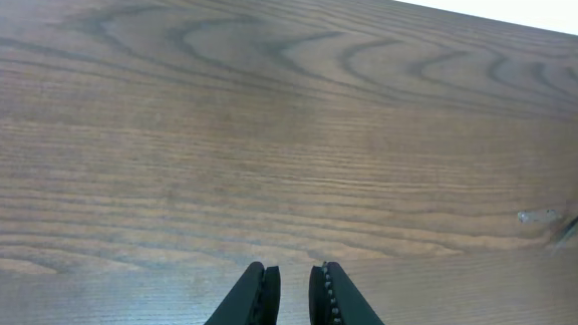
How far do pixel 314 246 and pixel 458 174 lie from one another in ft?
0.732

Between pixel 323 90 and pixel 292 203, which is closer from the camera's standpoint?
pixel 292 203

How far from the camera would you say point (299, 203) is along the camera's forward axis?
368 millimetres

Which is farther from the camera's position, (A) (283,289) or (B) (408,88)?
(B) (408,88)

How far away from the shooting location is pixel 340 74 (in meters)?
0.413

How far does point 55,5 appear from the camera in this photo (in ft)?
1.125

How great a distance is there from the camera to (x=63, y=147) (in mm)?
319

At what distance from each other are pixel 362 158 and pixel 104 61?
306 millimetres

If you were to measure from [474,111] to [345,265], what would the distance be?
0.289 m

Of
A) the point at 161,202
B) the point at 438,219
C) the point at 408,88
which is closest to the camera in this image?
the point at 161,202

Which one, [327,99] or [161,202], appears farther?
[327,99]

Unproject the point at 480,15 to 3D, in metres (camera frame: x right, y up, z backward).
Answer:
(0.296, 0.227, -0.496)

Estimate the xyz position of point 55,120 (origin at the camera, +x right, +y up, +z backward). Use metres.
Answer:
(-0.229, 0.041, -0.322)

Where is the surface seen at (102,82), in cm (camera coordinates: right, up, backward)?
(-19.3, 8.3, -34.0)

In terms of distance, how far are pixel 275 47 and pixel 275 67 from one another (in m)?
0.026

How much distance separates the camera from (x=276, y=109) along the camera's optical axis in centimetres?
38.2

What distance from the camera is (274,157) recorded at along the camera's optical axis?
0.370 meters

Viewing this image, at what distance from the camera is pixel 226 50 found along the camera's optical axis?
38.1 cm

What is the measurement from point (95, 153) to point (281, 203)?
7.66 inches

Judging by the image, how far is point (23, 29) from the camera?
0.331 meters

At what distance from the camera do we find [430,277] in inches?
15.40

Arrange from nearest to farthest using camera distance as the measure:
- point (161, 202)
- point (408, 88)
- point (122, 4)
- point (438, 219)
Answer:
1. point (161, 202)
2. point (122, 4)
3. point (438, 219)
4. point (408, 88)

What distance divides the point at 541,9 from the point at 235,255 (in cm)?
56.8
